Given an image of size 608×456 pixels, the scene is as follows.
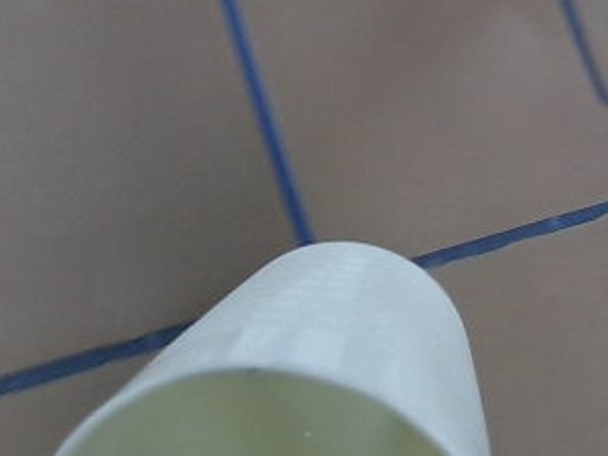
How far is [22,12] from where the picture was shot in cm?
56.3

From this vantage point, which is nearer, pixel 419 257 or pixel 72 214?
pixel 72 214

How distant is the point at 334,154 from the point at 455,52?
0.123 meters

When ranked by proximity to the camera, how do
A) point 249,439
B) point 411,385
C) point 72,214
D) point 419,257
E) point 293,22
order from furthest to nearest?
point 293,22
point 419,257
point 72,214
point 249,439
point 411,385

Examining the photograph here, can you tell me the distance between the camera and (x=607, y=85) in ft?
2.108

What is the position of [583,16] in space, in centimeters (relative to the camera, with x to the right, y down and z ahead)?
(20.7, -15.8, 66.0)

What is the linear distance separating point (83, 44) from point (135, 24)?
33 millimetres

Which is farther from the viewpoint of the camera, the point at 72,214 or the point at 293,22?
the point at 293,22

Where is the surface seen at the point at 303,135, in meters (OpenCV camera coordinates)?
(0.000, -0.058, 0.575)

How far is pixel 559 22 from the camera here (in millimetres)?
653

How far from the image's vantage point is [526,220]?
1.929ft

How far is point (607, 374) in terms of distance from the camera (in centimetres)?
55.9

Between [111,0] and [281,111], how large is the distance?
0.400 feet

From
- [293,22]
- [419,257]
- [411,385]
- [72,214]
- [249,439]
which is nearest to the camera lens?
[411,385]

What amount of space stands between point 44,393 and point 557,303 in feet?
0.998

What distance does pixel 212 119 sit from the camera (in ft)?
1.855

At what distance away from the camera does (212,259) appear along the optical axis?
53.4 cm

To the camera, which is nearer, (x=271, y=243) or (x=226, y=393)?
(x=226, y=393)

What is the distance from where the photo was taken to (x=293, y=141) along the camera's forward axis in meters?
0.572

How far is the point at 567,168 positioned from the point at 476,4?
0.135 metres

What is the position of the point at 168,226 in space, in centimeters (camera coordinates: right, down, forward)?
(-7.6, -0.1, 53.6)

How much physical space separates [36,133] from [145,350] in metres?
0.139

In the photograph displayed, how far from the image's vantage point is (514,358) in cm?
55.0
